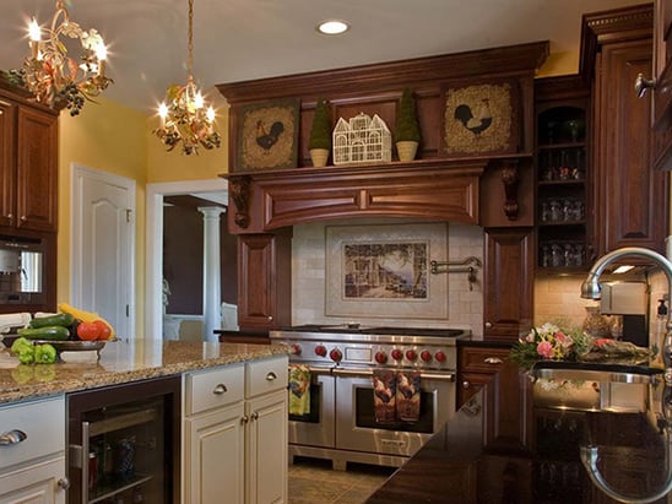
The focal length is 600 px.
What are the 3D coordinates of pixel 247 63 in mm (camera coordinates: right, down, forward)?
(-617, -1311, 4181)

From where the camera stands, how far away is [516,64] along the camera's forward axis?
3.90m

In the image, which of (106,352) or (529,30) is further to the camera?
(529,30)

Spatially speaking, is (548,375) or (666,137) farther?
(548,375)

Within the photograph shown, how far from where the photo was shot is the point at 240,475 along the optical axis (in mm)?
2555

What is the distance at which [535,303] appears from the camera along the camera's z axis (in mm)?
4075

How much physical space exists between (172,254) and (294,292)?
4278 millimetres

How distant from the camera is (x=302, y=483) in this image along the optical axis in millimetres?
3788

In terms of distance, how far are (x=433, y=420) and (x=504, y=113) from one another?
2027 mm

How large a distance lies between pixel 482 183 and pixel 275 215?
1.52m

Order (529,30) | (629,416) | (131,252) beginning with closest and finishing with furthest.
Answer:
(629,416), (529,30), (131,252)

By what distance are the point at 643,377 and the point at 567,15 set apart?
84.6 inches

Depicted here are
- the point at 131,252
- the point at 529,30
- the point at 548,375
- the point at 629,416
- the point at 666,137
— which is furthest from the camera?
the point at 131,252

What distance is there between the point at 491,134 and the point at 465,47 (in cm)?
58

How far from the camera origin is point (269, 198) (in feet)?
14.8

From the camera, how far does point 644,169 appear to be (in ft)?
9.43

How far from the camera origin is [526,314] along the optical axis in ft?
12.8

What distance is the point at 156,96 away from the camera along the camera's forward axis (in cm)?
485

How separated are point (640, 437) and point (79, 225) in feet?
14.2

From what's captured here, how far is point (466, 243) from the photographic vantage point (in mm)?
4346

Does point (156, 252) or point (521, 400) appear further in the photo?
point (156, 252)

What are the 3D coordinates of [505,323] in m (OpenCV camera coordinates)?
(1.12, 0.47, 3.96)

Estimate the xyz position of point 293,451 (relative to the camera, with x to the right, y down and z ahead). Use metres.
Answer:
(-0.29, 1.38, 4.16)
